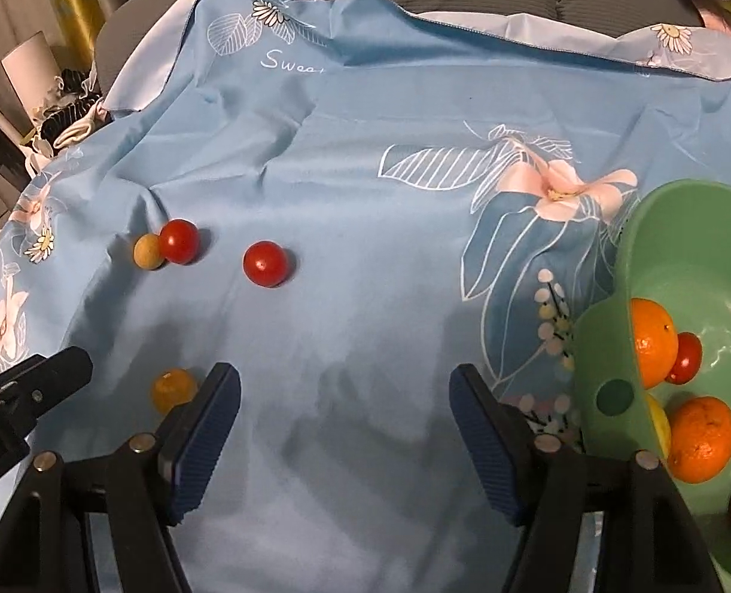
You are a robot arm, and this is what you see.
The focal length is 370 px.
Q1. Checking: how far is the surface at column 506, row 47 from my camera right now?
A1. 36.7cm

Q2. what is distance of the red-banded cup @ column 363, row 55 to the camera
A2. Not found

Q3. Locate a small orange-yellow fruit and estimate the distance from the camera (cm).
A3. column 173, row 388, 16.5cm

